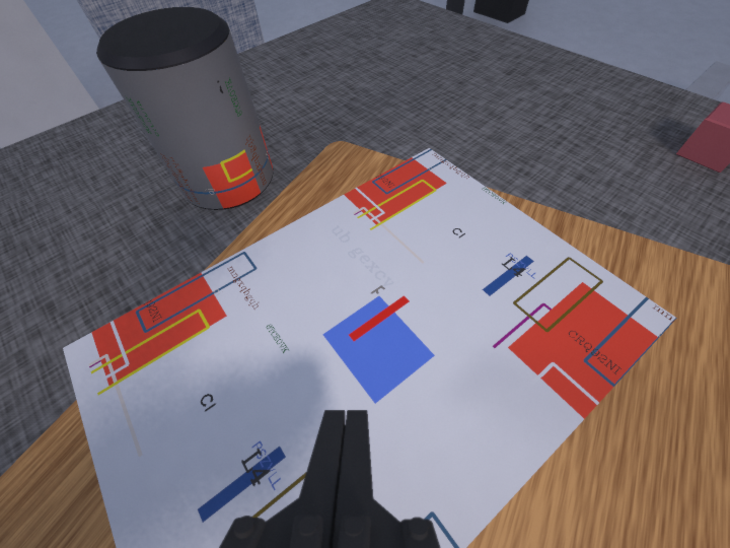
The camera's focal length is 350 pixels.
<question>Looking at this photo, what's the depth of the can at pixel (191, 103), in centimeters? Reply in plain English.</question>
<answer>The depth is 20.0 centimetres.</answer>
<question>More than 40 centimetres between the camera and the cube at pixel (711, 140)?</question>
<answer>No.</answer>
<question>What is the depth value of the spot at pixel (3, 320), in centimeters? Reply in plain English.</question>
<answer>Roughly 22.2 centimetres from the viewpoint.</answer>
<question>the depth at the spot at pixel (125, 147), in centimeters? Reply in plain English.</question>
<answer>The camera is 32.2 centimetres from the spot at pixel (125, 147).</answer>
<question>what is distance of the spot at pixel (646, 306) to the camera
(Unit: centimeters) Reply in plain English.</question>
<answer>About 20.9 centimetres.</answer>
